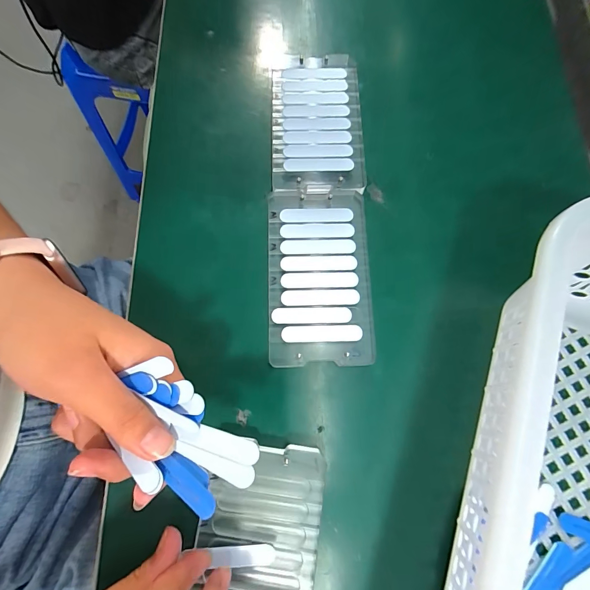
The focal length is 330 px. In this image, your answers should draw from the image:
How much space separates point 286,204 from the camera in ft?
0.76

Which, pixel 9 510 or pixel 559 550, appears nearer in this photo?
pixel 559 550

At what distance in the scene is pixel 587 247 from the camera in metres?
0.17

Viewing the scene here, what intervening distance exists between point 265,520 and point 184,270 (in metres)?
0.16

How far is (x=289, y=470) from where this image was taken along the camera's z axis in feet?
0.61

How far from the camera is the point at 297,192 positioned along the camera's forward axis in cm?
23.3

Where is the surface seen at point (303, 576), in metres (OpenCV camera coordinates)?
(0.004, 0.151, 0.174)

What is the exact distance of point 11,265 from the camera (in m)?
0.17

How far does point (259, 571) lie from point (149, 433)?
0.330 ft

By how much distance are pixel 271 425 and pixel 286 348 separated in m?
0.05

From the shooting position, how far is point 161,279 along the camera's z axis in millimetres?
231

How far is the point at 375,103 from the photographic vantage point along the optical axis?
10.89 inches

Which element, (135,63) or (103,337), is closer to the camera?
(103,337)

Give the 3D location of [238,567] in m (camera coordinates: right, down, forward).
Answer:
(-0.030, 0.145, 0.174)

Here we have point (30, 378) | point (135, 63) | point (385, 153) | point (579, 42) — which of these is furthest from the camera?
point (135, 63)

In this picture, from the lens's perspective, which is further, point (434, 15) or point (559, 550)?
point (434, 15)

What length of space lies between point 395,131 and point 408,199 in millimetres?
65

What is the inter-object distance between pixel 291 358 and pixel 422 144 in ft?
0.66

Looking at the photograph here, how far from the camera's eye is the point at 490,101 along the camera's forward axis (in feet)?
0.89

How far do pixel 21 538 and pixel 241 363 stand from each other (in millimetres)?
271

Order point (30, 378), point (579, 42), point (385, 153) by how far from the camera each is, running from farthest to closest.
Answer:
point (579, 42) → point (385, 153) → point (30, 378)

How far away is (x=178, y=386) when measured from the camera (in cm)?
15.3

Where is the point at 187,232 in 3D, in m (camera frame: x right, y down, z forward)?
(-0.079, -0.046, 0.238)
